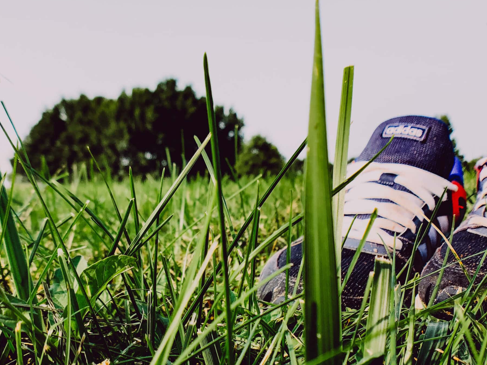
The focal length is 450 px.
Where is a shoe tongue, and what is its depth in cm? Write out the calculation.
Position in the image: (413, 144)
Endpoints: (369, 140), (452, 149)
Span in the image = √((452 − 369)² + (149 − 140)²) = 83 px
Physical span ≈ 7.8 cm
Depth = focal length × physical span ÷ span in the image = 450 × 7.8 ÷ 83 = 42.3 cm
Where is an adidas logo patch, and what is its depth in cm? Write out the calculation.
Position in the image: (406, 131)
Endpoints: (382, 129), (426, 132)
Span in the image = √((426 − 382)² + (132 − 129)²) = 44 px
Physical span ≈ 4.1 cm
Depth = focal length × physical span ÷ span in the image = 450 × 4.1 ÷ 44 = 41.9 cm
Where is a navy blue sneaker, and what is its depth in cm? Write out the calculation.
Position in the image: (395, 205)
Endpoints: (276, 303), (449, 132)
Span in the image = √((449 − 276)² + (303 − 132)²) = 243 px
Physical span ≈ 20.5 cm
Depth = focal length × physical span ÷ span in the image = 450 × 20.5 ÷ 243 = 38.0 cm
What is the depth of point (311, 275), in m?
0.132
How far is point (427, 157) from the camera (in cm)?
40.5
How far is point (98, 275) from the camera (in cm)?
18.6
